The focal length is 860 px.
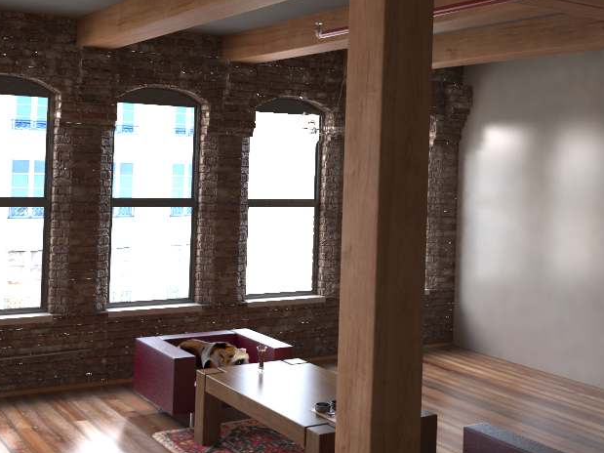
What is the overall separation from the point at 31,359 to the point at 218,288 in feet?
6.23

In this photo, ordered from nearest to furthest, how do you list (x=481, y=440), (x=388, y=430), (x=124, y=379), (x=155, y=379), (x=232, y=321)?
(x=388, y=430)
(x=481, y=440)
(x=155, y=379)
(x=124, y=379)
(x=232, y=321)

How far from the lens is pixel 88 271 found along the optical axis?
8.16 metres

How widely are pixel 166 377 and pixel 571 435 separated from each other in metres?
3.29

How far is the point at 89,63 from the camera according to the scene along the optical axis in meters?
7.77

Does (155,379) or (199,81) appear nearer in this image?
(155,379)

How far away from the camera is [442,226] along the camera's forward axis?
33.9 ft

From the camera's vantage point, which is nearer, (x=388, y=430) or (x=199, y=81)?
(x=388, y=430)

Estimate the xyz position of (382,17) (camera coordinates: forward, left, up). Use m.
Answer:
(3.86, -0.36, 0.95)

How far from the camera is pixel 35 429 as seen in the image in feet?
22.9

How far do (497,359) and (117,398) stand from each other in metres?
4.28

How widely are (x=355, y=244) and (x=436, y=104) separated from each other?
6361 millimetres

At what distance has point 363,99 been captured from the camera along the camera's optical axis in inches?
157

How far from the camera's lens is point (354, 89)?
4054 mm

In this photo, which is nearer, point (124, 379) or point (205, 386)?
point (205, 386)

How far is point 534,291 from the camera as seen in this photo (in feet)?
30.8

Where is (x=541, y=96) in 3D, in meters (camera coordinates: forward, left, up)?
(9.22, -2.60, 1.41)

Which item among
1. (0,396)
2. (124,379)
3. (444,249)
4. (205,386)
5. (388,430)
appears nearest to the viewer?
(388,430)

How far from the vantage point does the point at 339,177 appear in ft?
31.2

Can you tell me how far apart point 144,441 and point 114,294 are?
6.89 ft

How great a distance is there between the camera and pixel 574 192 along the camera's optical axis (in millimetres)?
8861

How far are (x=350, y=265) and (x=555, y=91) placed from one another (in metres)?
5.75

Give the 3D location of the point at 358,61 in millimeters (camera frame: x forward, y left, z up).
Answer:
(4022, -266, 775)
